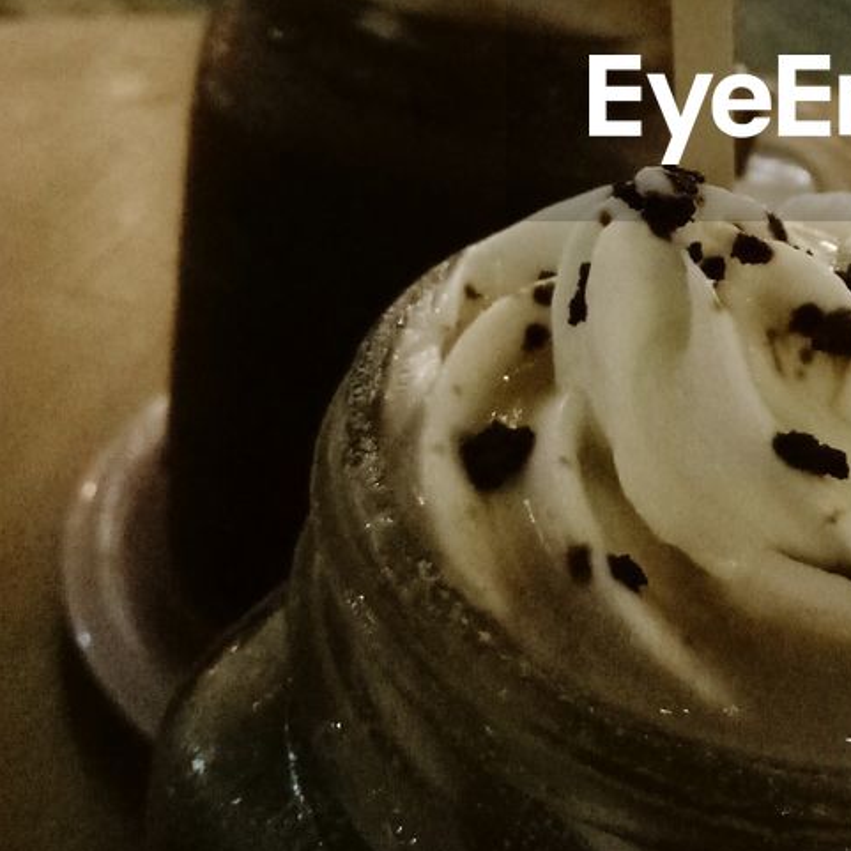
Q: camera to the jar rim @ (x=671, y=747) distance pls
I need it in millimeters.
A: 193mm.
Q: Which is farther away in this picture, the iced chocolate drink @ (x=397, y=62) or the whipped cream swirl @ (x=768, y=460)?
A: The iced chocolate drink.
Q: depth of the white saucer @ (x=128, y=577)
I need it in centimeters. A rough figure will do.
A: 32cm.
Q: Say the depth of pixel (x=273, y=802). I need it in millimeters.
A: 217mm.
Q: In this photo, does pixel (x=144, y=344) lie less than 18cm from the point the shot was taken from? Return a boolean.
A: False
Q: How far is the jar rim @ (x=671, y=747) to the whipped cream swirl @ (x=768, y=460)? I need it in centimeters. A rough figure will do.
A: 3cm.
